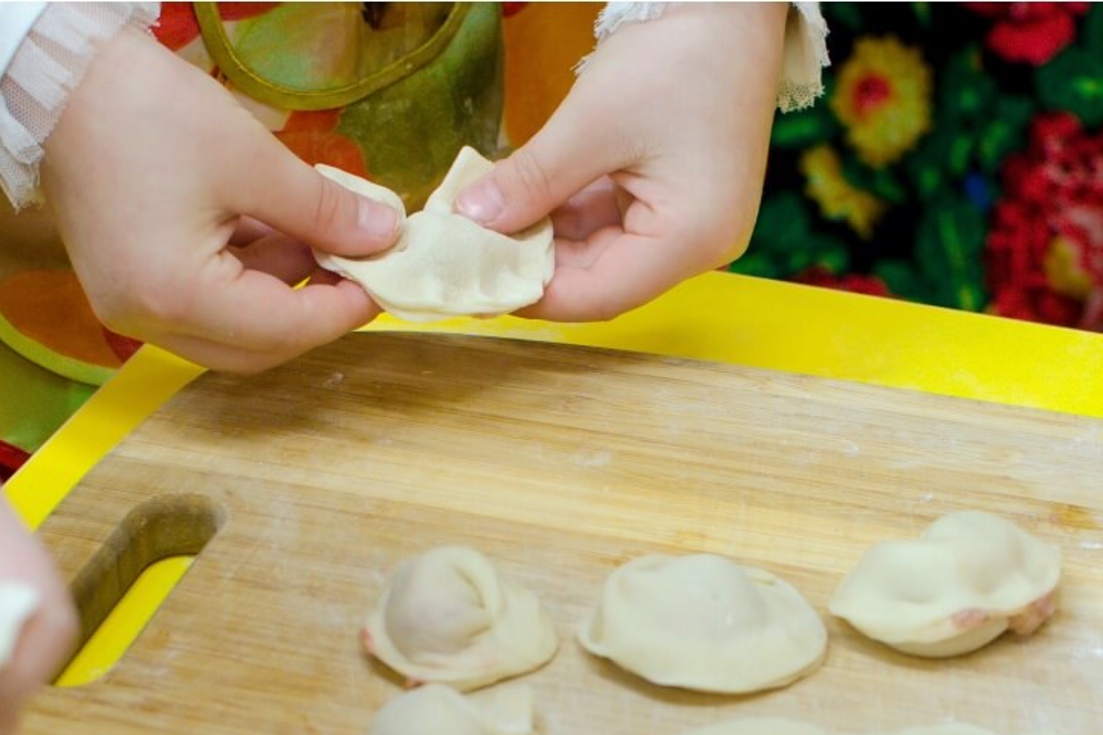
Prompt: Depth reading at the dumpling dough at (706, 625)?
[a] 20 in
[b] 83 in
[c] 170 in
[d] 41 in
Response: [a]

Prompt: Is the spot at (921, 587) more in the foreground than the spot at (446, 133)?
[a] No
[b] Yes
Response: [b]

Prompt: Depth to the spot at (932, 349), please.
[a] 13 in
[b] 25 in
[c] 6 in
[d] 3 in
Response: [b]

Prompt: Let me know the depth of the spot at (159, 472).
[a] 14 in
[b] 22 in
Response: [b]

Prompt: How far is the dumpling dough at (706, 625) to the spot at (921, 587)?
[a] 5 in
[b] 2 in
Response: [b]

